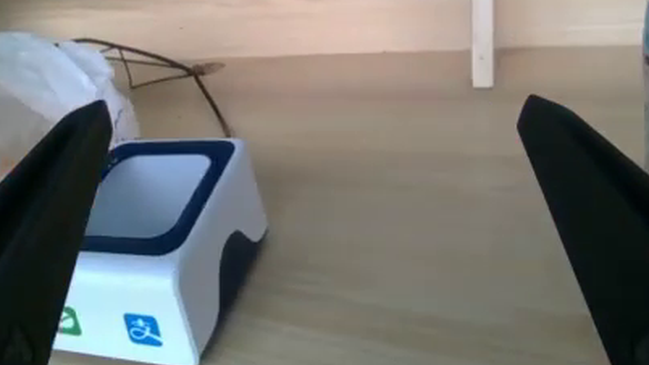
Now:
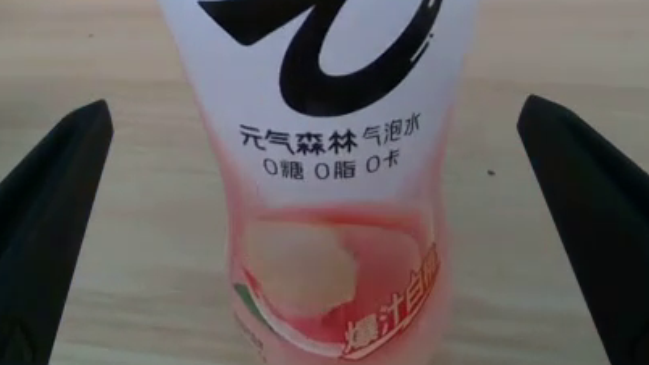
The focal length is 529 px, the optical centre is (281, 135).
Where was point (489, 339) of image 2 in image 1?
out of view
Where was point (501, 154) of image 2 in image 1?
out of view
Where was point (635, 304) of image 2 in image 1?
on the gripper
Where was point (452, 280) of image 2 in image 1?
out of view
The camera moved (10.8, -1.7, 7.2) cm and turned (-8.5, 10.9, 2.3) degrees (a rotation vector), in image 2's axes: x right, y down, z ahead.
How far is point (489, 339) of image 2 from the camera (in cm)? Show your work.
Match in image 1: out of view, so can't triangulate
Depth ≈ 16.6 cm
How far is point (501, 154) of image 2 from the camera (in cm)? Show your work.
Match in image 1: out of view, so can't triangulate
Depth ≈ 23.2 cm
